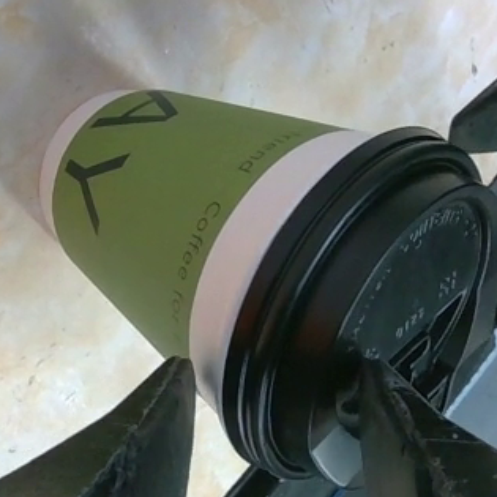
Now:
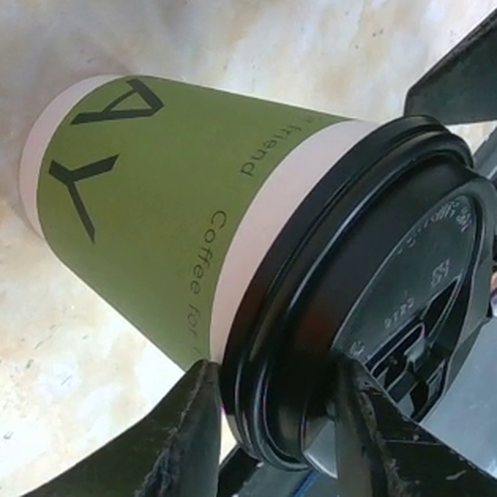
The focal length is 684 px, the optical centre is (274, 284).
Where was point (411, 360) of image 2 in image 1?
moved
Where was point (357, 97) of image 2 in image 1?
[368, 110]
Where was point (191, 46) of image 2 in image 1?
[184, 69]
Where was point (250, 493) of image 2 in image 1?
out of view
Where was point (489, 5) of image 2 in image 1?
out of view
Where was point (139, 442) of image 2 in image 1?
on the gripper
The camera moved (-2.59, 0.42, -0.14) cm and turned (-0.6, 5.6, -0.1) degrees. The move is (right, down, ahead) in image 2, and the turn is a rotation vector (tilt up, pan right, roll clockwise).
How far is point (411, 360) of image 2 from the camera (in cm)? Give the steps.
Same point in image 1: it moved, so can't triangulate
Depth by eye ≈ 16.2 cm
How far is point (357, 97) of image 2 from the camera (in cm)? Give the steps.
Same point in image 1: (368, 110)
Lens distortion: small
Corrected for the turn = (368, 110) rotated by (0.6, -5.6, 0.1) degrees = (301, 104)
Shift in x = 301 - 357 = -56 px
Pixels from centre = 301 - 274 = 27 px
Depth = (focal length × move right - pixels from centre × move ahead) / shift = (684 × (-2.59) - 27 × (-0.14)) / (-56) = (-1771.56 - (-3.78)) / (-56) = -1767.78 / (-56) = 31.6 cm
